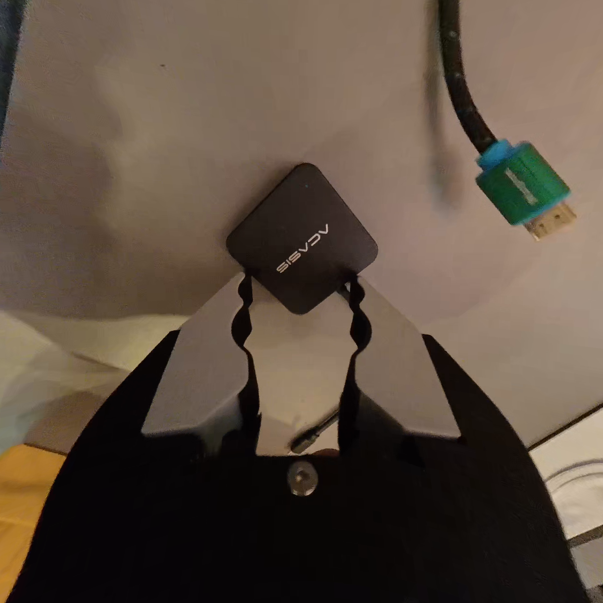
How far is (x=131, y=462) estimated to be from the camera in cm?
5.5

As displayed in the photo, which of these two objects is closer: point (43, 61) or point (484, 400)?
point (484, 400)

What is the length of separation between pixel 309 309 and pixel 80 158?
0.141 m

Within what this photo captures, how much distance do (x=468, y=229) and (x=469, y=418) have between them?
118 millimetres

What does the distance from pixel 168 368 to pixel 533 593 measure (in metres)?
0.086

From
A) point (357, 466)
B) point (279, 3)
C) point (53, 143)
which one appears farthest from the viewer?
point (53, 143)

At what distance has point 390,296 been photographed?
0.536ft

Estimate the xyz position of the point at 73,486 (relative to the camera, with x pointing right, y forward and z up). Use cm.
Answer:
(-4.5, 5.1, -3.7)

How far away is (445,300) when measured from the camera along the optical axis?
0.539 feet

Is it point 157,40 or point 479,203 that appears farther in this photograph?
point 479,203

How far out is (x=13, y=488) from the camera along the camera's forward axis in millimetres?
195

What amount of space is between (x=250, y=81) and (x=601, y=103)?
6.33 inches

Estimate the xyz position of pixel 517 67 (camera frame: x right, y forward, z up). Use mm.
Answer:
(95, 112, 102)

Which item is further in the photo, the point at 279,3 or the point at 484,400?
the point at 279,3

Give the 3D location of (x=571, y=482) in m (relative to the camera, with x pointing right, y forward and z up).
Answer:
(0.247, 0.233, -0.165)

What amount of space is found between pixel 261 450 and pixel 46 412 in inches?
7.11

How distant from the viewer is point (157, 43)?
0.359 feet

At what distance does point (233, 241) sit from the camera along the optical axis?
0.453ft

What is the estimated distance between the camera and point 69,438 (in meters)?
0.226

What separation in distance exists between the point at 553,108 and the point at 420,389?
0.489ft

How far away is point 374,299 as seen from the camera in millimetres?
110

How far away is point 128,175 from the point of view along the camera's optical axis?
132 mm

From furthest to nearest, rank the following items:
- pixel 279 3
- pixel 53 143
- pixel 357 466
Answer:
1. pixel 53 143
2. pixel 279 3
3. pixel 357 466
